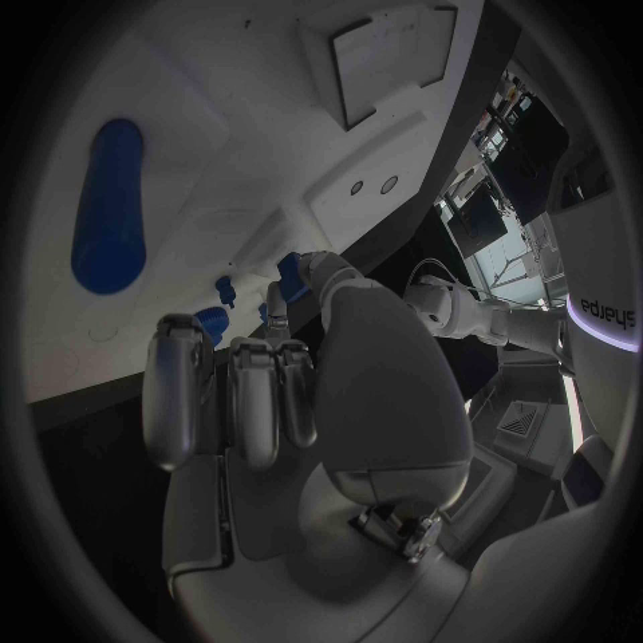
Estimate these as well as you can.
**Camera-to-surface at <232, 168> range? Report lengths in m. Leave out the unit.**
0.070

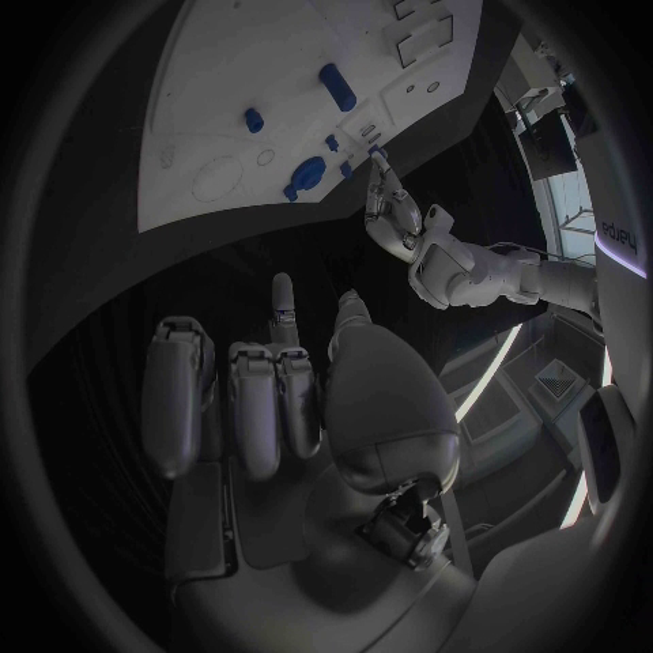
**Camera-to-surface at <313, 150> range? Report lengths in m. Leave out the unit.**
0.223

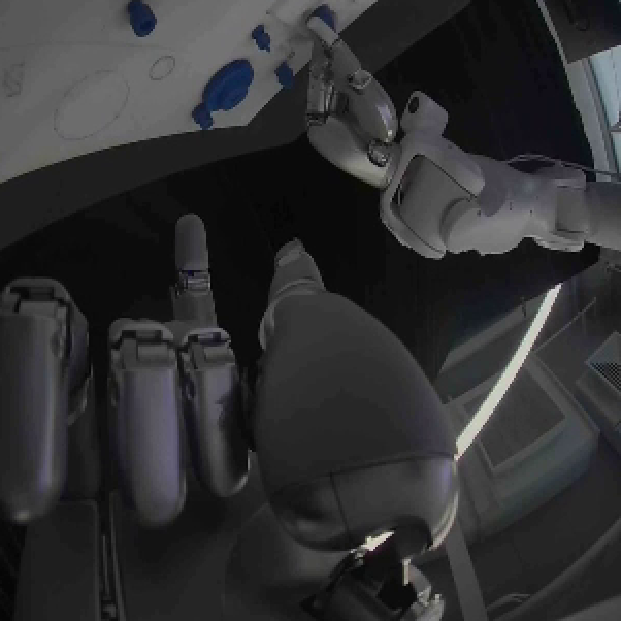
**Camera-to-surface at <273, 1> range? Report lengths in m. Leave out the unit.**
0.182

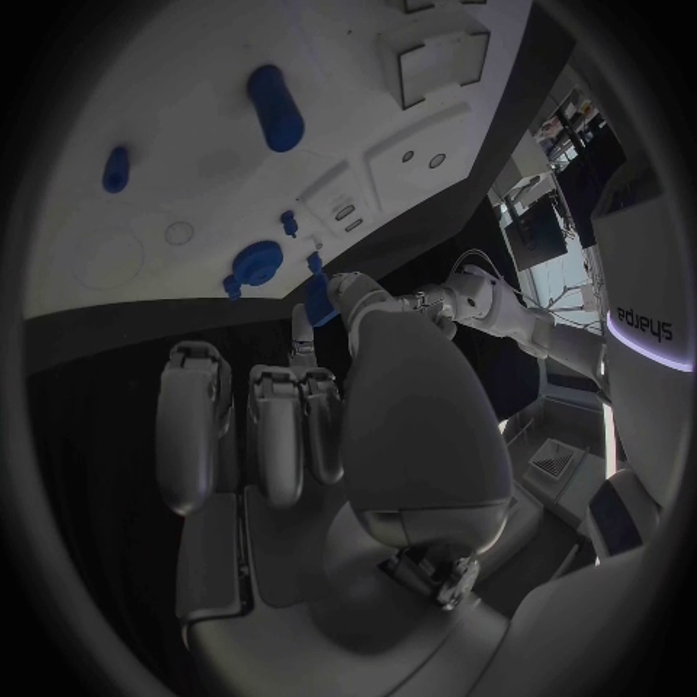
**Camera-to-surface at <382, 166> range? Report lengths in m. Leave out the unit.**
0.157

